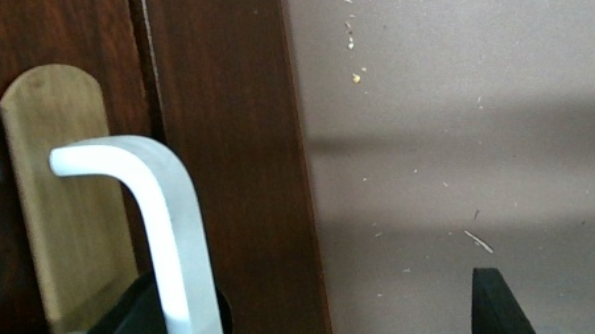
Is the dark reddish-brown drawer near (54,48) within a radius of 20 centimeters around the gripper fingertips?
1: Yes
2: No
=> 1
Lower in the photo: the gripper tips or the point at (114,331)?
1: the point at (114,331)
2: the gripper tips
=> 1
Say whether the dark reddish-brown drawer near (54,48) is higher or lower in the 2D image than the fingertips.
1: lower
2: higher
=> 2
